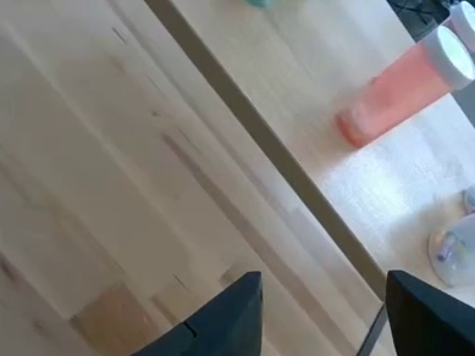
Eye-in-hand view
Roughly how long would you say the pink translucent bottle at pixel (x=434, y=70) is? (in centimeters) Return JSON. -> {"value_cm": 6.6}
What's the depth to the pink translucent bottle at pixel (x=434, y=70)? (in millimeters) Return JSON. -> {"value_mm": 164}
